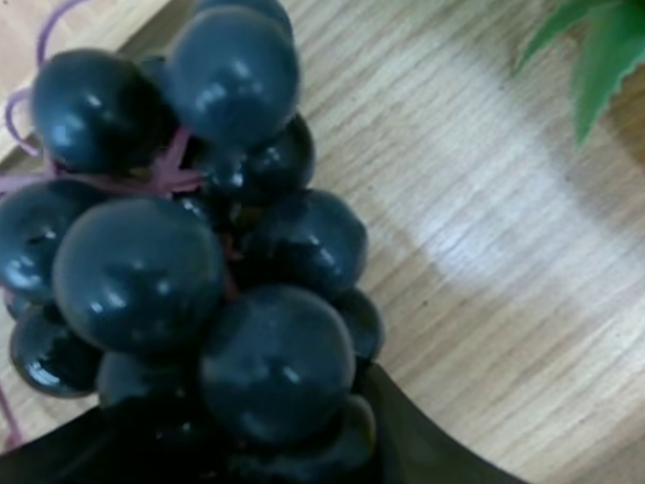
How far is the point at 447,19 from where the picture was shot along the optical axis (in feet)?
0.38

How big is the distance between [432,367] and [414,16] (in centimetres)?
8.2

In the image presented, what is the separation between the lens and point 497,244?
0.12 metres

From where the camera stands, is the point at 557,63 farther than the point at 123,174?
Yes

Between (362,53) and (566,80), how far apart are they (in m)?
0.05

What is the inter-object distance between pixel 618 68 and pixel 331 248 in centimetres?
5.3

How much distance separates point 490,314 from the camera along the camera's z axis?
0.411 ft

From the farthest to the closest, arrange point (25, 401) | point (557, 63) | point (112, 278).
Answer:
point (25, 401) > point (557, 63) > point (112, 278)

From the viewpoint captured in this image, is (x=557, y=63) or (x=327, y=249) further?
(x=557, y=63)

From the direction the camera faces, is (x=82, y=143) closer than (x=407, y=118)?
Yes

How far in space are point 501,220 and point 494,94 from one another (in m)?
0.03

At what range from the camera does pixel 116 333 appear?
0.228 feet

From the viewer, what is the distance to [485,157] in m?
0.12

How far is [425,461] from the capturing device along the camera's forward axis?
2.80 inches

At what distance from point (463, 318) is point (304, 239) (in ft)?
0.19

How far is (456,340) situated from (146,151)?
83 millimetres

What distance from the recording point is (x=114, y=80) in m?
0.08

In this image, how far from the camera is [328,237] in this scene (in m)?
0.09

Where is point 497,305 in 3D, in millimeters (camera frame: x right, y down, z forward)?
(42, 15, 125)

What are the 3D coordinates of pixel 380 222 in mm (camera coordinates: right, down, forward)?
(14, -5, 124)

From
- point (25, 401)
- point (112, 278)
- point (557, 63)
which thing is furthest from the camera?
point (25, 401)

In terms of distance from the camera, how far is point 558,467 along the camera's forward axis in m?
0.13

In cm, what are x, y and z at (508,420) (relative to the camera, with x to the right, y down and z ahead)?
(4.6, 4.4, 12.9)
